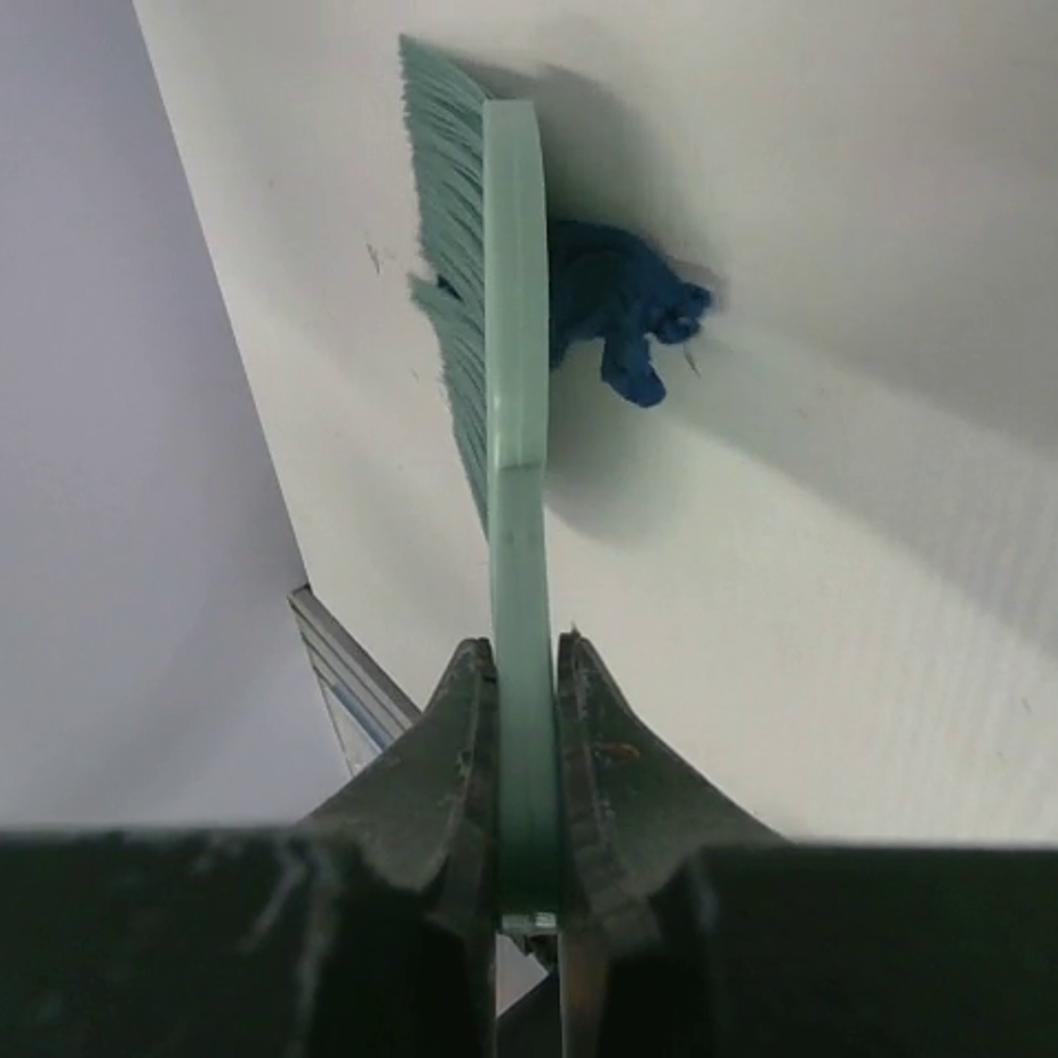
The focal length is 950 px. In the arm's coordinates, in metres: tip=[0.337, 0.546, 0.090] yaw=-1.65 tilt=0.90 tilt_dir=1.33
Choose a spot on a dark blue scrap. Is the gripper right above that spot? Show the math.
Dark blue scrap: pixel (622, 303)
Going straight down, the gripper lands at: (812, 479)
Gap right in the image ~ -0.046 m
Gap up in the image ~ 0.020 m
Image right, in the arm's axes = (cos(yaw), sin(yaw)) = (cos(-1.65), sin(-1.65)) = (-0.079, -0.997)
Image up, in the arm's axes = (-sin(yaw), cos(yaw)) = (0.997, -0.079)
Move = gap right * image right + gap up * image up = -0.046 * (-0.079, -0.997) + 0.020 * (0.997, -0.079) = (0.024, 0.044) m
New position = tip + move = (0.337, 0.546) + (0.024, 0.044) = (0.361, 0.590) m
Length of the move = sqrt(0.024**2 + 0.044**2) = 0.050 m
Lined up (within 0.02 m)? 0.050 >= 0.02, so no
